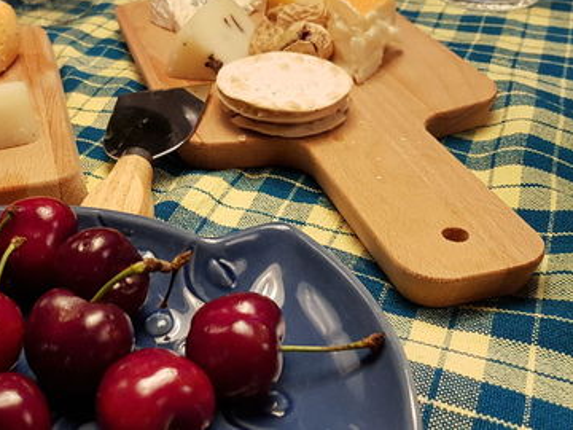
In reality, the dark red cherry near 247,344 is 1.1 in wide.
In the real world, the longest dimension of the dark red cherry near 247,344 is about 2.1 in.
The vector from the dark red cherry near 247,344 to the cheese knife near 144,144 has a length of 6.1 in.
The cheese knife near 144,144 sits 17.1 in from the camera.
